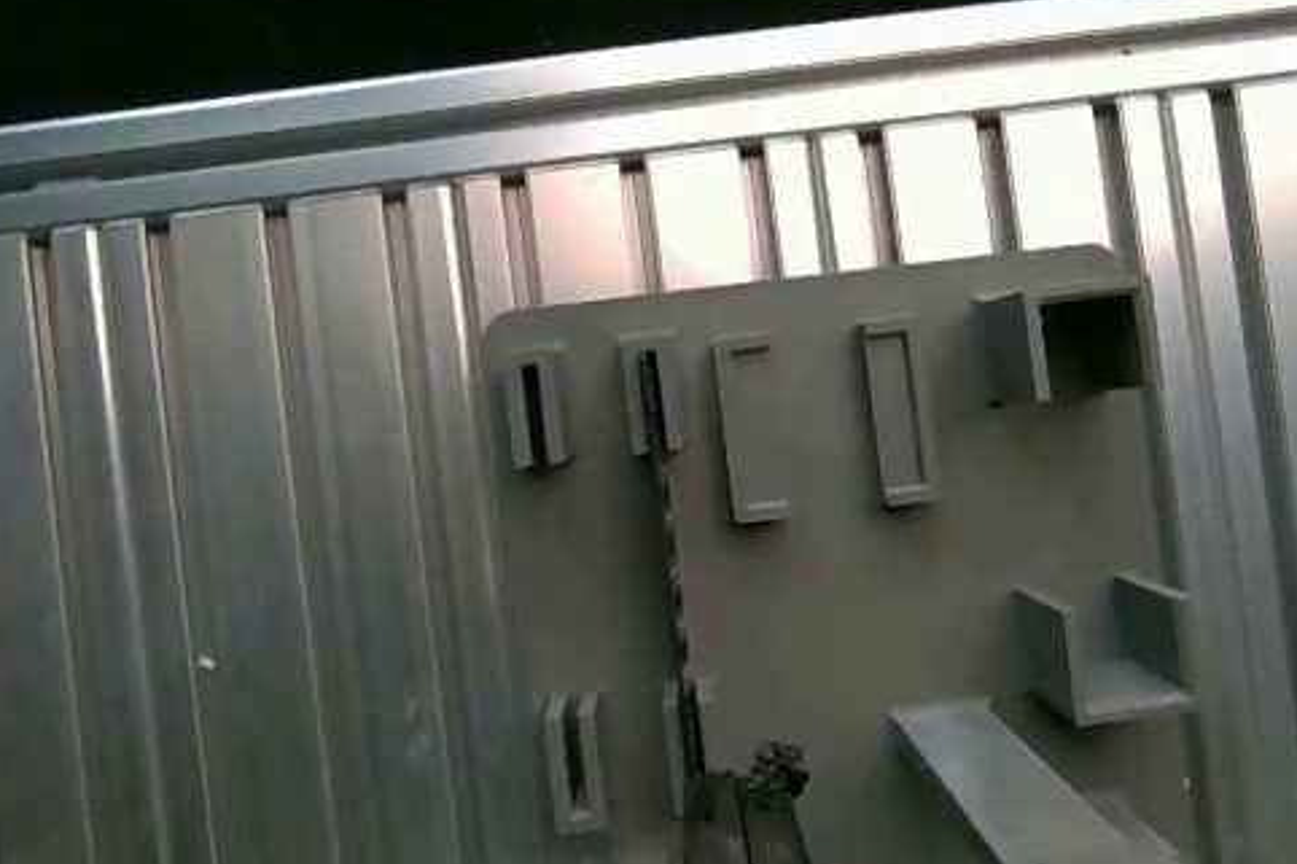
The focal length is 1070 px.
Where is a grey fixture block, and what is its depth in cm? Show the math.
Pixel: (1136, 682)
Edge pixels: (1025, 661), (1185, 639)
Size in the image = √((1185 − 1025)² + (661 − 639)²) = 162 px
Real size ≈ 4.7 cm
Distance = focal length × real size ÷ size in the image = 1070 × 4.7 ÷ 162 = 31.0 cm
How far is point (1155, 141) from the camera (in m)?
0.354
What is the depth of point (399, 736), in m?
0.346
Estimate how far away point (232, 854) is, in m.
0.345
